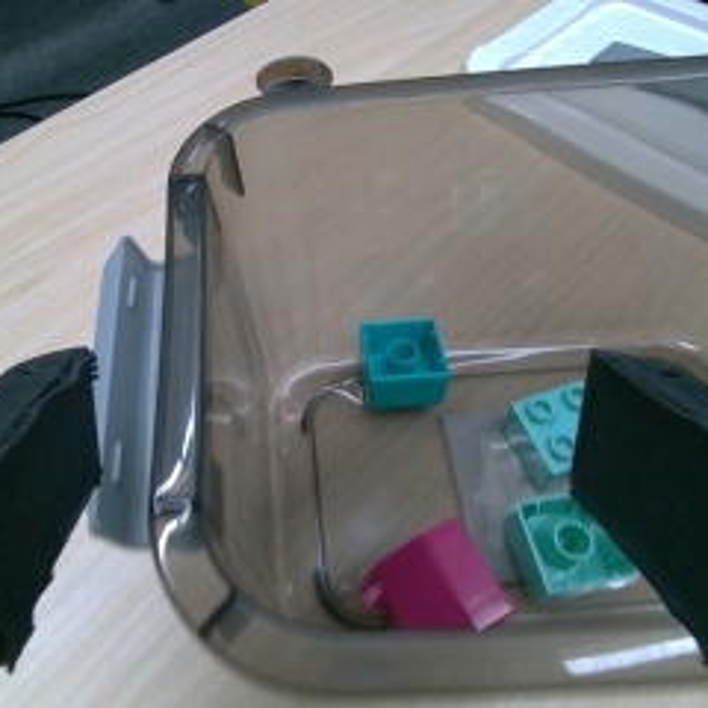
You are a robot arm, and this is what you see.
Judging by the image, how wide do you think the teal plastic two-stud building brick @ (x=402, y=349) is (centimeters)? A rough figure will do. Maybe 3 cm.
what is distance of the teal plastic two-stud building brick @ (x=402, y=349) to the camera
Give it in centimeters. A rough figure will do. The camera is 27 cm from the teal plastic two-stud building brick @ (x=402, y=349).
